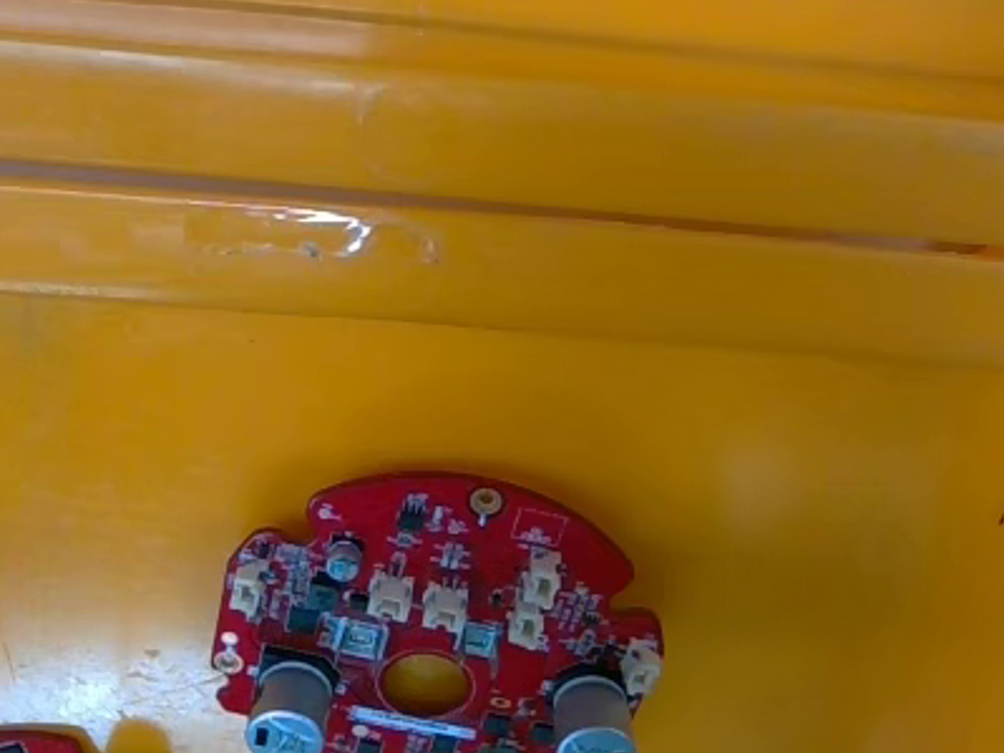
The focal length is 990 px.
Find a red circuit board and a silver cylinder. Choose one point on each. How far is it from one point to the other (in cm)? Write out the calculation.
Red circuit board: pixel (267, 590), depth ≈ 20.0 cm
Silver cylinder: pixel (590, 726), depth ≈ 19.6 cm
Difference across the image ≈ 7.0 cm
Depth difference = 20.0 - 19.6 = 0.4 cm
Straight-line distance = √(difference across the image² + depth difference²) = √(7.0² + 0.4²) = 7.0 cm
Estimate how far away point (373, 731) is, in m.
0.22
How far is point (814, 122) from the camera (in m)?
0.12
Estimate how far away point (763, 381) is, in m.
0.20
